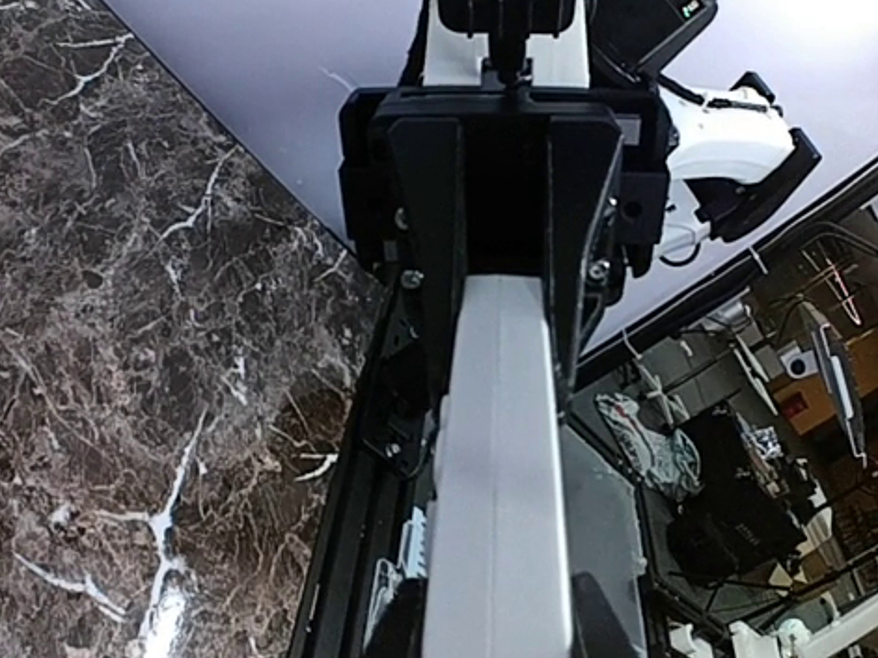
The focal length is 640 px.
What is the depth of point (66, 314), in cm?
36.1
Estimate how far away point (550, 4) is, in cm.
15.0
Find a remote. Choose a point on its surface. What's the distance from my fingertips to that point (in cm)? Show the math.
Where the fingertips would meet: pixel (497, 600), depth ≈ 9.2 cm
Remote: pixel (502, 446), depth ≈ 10.2 cm
Forward = object depth − fingertip depth = 10.2 − 9.2 = 1.0 cm
Right of the fingertips ≈ 0.1 cm
Down from the fingertips ≈ -2.4 cm
Total distance = √(forward² + right² + down²) = √(1.0² + 0.1² + (-2.4)²) = 2.6 cm
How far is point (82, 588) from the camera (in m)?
0.27
